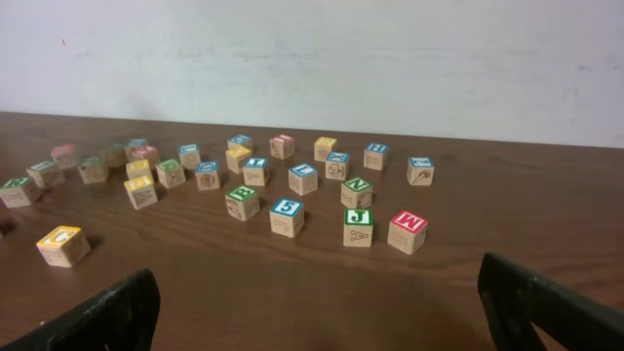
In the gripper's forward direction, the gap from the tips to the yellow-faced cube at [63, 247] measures 18.8 cm.
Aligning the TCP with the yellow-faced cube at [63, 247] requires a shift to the left.
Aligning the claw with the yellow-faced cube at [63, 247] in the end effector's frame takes 25.3 cm to the left and 13.1 cm down.
